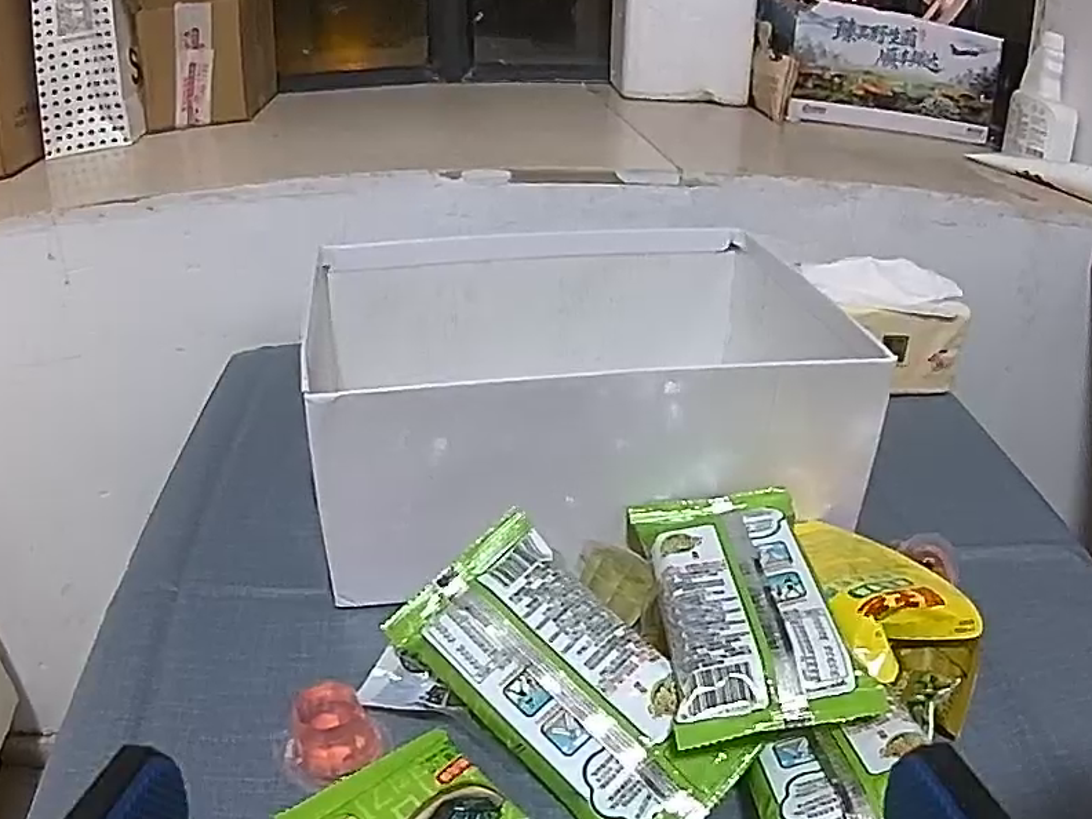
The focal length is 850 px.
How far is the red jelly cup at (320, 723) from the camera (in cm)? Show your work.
True size: about 3.8 cm
Edge pixels: (304, 690), (346, 774)
Size in the image = sqrt((346 - 304)^2 + (774 - 690)^2) = 94 px
Depth = focal length * true size / size in the image = 850 * 3.8 / 94 = 34.4 cm
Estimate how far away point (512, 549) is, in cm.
36.5
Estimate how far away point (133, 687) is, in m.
0.366
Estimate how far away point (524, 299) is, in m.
0.552
